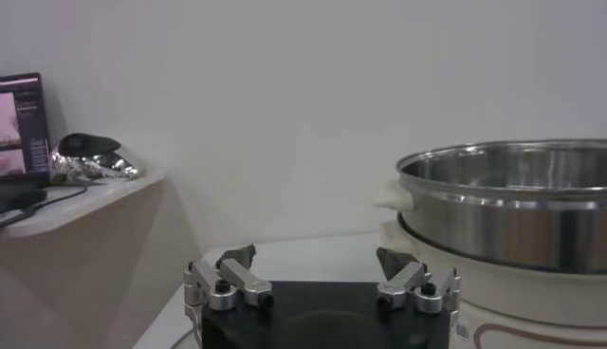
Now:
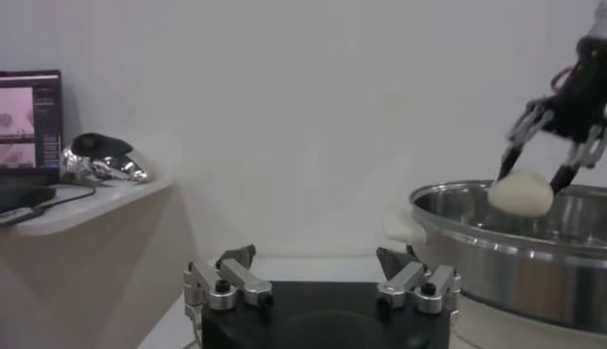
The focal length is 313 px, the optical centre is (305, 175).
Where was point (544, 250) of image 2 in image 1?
[529, 199]
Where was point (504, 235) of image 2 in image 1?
[489, 189]
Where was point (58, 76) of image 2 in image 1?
[38, 79]
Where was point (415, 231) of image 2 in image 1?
[403, 197]
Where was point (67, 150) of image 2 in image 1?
[55, 152]
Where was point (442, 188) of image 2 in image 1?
[429, 155]
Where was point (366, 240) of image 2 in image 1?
[359, 217]
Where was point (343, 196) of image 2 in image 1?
[336, 176]
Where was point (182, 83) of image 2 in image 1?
[164, 75]
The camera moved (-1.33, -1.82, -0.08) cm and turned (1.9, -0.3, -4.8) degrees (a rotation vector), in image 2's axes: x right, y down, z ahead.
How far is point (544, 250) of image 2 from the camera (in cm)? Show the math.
Same point in image 1: (529, 199)
Lens distortion: small
Without the rotation = (529, 199) rotated by (-1.9, 0.3, 4.8) degrees = (529, 228)
Disparity in y = 228 - 250 = -22 px
Pixels from centre = 228 - 175 = 53 px
Depth = (focal length * move down - pixels from centre * move ahead) / disparity = (313 * (-1.82) - 53 * (-0.08)) / (-22) = (-569.66 - (-4.24)) / (-22) = -565.42 / (-22) = 25.7 cm
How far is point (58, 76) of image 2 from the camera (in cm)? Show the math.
Same point in image 1: (38, 79)
Lens distortion: small
Without the rotation = (38, 79) rotated by (-1.9, 0.3, 4.8) degrees = (52, 69)
Disparity in y = 69 - 76 = -7 px, too small to triangulate
Depth by eye ~ 74.0 cm
